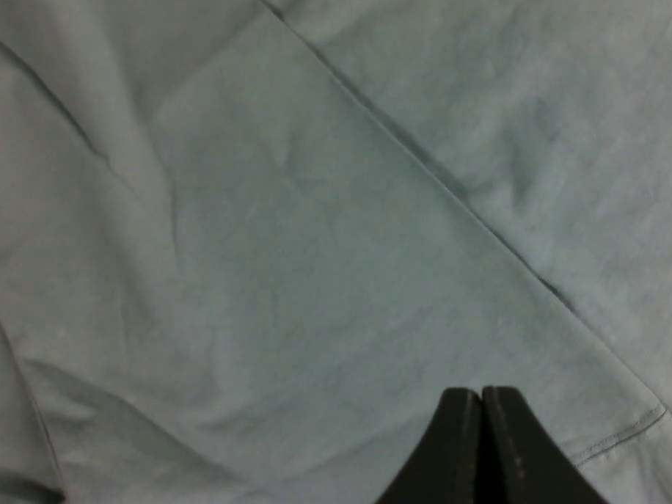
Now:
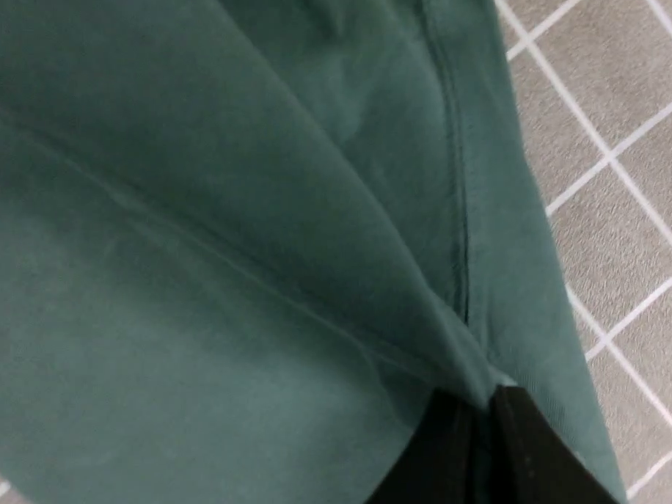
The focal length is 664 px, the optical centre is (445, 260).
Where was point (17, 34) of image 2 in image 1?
out of view
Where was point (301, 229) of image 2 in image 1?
out of view
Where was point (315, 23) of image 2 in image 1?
out of view
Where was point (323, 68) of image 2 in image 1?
out of view
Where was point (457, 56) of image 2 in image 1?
out of view
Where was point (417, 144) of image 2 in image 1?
out of view
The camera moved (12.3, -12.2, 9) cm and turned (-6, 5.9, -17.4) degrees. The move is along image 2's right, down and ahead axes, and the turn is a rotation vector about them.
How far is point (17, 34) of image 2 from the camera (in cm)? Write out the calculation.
In image 1: out of view, so can't triangulate
Depth by eye ≈ 15.9 cm
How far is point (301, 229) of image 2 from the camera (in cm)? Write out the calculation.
In image 1: out of view, so can't triangulate
Depth by eye ≈ 17.5 cm
